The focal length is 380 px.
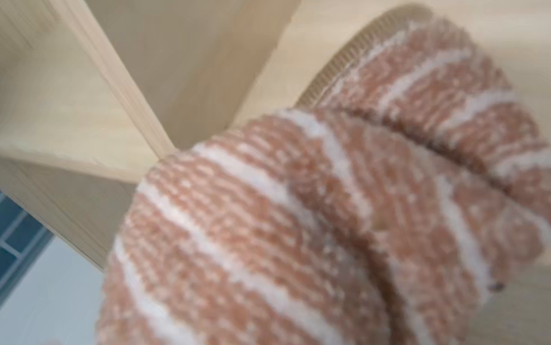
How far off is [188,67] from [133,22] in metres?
0.026

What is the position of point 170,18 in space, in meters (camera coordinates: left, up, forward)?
(0.033, 0.045, 0.116)

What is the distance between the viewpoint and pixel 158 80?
118 mm

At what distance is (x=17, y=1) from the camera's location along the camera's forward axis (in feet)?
0.758

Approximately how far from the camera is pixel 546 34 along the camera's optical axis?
0.435 feet

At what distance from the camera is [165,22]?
11.5 cm

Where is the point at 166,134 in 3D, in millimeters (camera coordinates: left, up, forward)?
(36, 12, 126)

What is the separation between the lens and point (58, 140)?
17.2 centimetres

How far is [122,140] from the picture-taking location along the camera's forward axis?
0.155 metres

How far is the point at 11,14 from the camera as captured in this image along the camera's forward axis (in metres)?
0.231

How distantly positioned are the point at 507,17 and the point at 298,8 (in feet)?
0.323

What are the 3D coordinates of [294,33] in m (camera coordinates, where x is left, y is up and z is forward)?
(-0.010, 0.064, 0.182)

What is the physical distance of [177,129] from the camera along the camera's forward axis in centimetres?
13.0

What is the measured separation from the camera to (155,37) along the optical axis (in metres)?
0.113
